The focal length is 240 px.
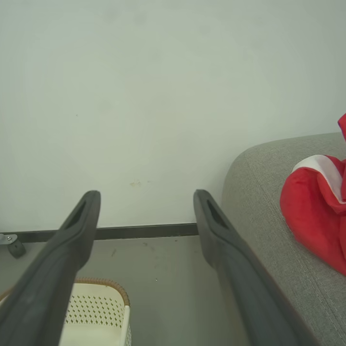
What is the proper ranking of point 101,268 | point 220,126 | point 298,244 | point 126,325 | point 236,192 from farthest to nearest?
1. point 101,268
2. point 220,126
3. point 236,192
4. point 126,325
5. point 298,244

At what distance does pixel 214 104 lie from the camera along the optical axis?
1.824 ft

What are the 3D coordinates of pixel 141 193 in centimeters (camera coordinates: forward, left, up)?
(68.7, 9.4, -5.9)

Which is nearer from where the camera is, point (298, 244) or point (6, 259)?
point (298, 244)

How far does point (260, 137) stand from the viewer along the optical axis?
1.925 feet

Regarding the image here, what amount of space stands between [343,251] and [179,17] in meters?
0.48

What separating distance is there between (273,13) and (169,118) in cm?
28.3

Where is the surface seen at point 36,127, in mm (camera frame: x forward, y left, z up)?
(597, 358, 121)

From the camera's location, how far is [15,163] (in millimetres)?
650

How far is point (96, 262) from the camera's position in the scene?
0.70 m

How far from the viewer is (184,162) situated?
0.63 metres

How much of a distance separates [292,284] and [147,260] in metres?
0.50

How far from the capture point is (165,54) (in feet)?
1.68

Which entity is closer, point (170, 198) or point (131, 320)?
point (131, 320)

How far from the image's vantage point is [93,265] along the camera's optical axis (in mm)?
691

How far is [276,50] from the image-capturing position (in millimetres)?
498

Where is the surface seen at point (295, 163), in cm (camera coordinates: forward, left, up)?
(40.3, -20.2, 1.5)

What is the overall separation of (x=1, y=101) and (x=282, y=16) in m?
0.66

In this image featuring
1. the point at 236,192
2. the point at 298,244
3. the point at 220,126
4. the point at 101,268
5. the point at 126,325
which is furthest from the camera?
the point at 101,268

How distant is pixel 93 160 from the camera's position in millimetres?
640

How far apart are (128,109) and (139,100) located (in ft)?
0.11

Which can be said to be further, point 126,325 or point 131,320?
point 131,320

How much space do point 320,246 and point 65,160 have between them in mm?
615
